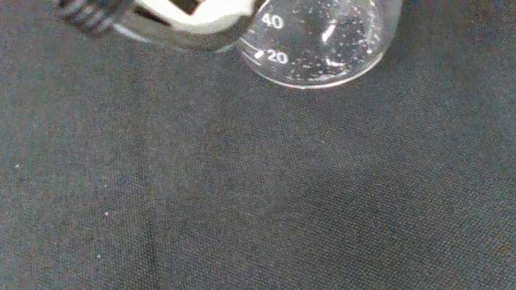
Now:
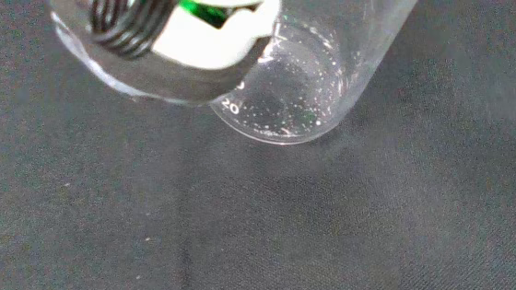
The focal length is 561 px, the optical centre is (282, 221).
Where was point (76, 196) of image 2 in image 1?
[28, 178]
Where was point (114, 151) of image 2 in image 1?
[65, 125]
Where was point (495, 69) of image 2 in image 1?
out of view
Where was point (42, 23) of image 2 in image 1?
out of view
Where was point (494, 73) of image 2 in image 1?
out of view
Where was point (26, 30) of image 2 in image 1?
out of view
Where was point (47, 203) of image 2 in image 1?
out of view
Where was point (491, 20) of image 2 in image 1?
out of view
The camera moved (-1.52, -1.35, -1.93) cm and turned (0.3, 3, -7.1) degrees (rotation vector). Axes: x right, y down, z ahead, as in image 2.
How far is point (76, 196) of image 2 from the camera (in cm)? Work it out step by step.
In image 1: (28, 178)
Lens distortion: small
Corrected for the turn = (28, 178) rotated by (-0.3, -3, 7.1) degrees = (-1, 146)
Disparity in x = -1 − 76 = -77 px
Pixels from centre = -1 − 282 = -283 px
Depth = (focal length × move right − pixels from centre × move ahead) ÷ disparity = (561 × (-1.52) − (-283) × (-1.93)) ÷ (-77) = (-852.72 − 546.19) ÷ (-77) = -1398.91 ÷ (-77) = 18.2 cm
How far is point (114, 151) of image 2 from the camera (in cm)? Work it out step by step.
In image 1: (65, 125)
Lens distortion: small
Corrected for the turn = (65, 125) rotated by (-0.3, -3, 7.1) degrees = (45, 98)
Disparity in x = 45 − 114 = -69 px
Pixels from centre = 45 − 282 = -237 px
Depth = (focal length × move right − pixels from centre × move ahead) ÷ disparity = (561 × (-1.52) − (-237) × (-1.93)) ÷ (-69) = (-852.72 − 457.41) ÷ (-69) = -1310.13 ÷ (-69) = 19.0 cm
